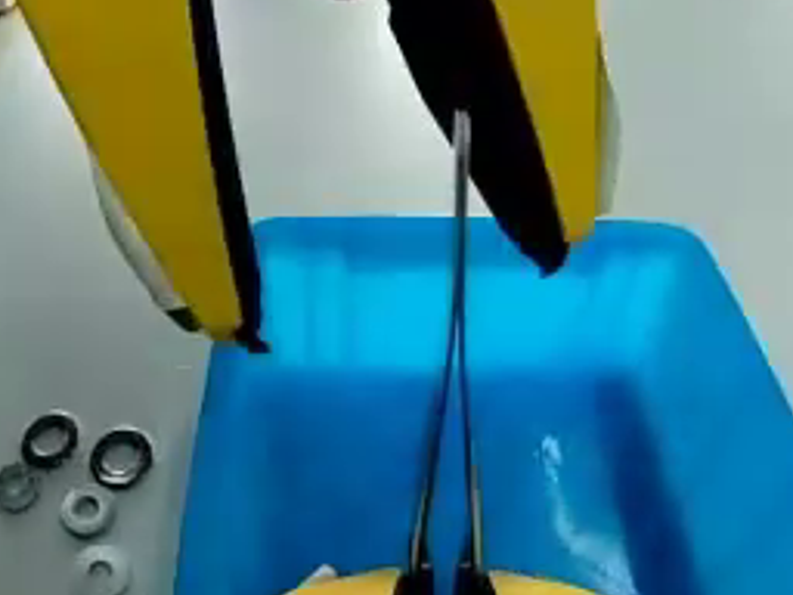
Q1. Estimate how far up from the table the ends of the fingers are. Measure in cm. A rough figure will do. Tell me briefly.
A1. I'd estimate 2 centimeters.

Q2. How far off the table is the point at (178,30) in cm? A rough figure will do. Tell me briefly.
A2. Its height is 13 centimeters.

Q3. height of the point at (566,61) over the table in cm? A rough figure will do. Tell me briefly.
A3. It's 12 centimeters up.

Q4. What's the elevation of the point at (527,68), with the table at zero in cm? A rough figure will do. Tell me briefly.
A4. It's 12 centimeters up.

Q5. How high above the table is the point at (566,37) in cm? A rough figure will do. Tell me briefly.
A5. It's 12 centimeters up.

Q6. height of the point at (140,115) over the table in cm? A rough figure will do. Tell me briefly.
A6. It's 12 centimeters up.

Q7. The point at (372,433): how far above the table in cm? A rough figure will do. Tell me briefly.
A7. It's 0 centimeters up.

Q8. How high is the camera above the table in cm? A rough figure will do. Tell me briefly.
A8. It's 15 centimeters up.

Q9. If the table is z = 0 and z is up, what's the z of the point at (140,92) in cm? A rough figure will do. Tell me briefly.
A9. Its height is 12 centimeters.

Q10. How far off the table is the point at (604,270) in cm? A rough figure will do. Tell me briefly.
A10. Its height is 4 centimeters.

